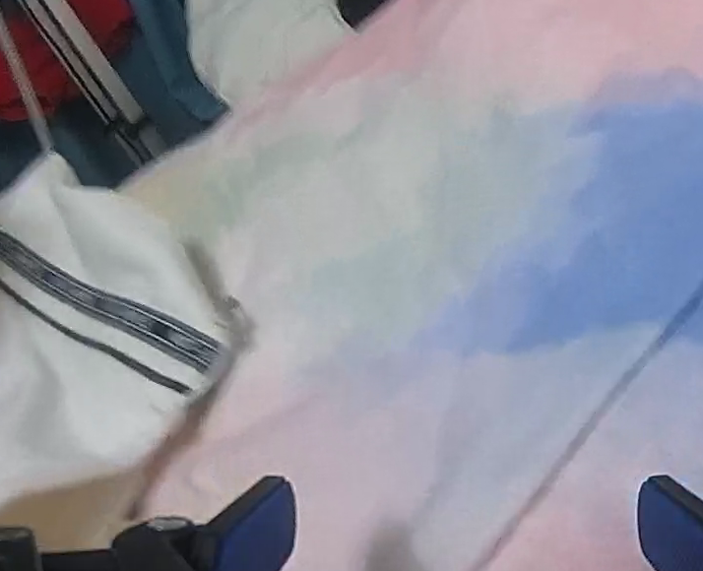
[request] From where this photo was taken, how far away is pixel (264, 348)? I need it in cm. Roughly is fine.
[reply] It's about 32 cm away.
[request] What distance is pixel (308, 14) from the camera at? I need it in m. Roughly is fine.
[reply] Maybe 0.99 m.
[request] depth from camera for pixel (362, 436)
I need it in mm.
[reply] Estimated at 249 mm.
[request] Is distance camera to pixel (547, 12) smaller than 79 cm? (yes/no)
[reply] Yes
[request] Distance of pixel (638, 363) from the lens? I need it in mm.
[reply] Approximately 208 mm.
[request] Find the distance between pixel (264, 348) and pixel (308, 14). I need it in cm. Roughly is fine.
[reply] Around 78 cm, point to point.
